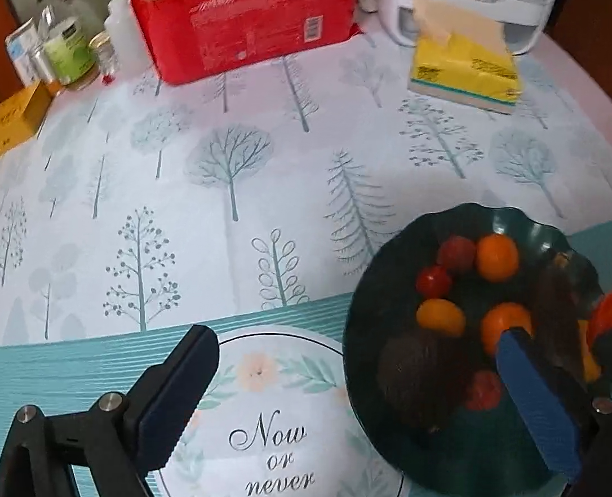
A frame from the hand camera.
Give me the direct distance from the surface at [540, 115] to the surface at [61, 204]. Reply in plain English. It comes to 0.61 m.
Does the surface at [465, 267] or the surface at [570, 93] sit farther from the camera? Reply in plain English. The surface at [570, 93] is further.
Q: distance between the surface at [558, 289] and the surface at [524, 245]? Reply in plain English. 0.08 m or so.
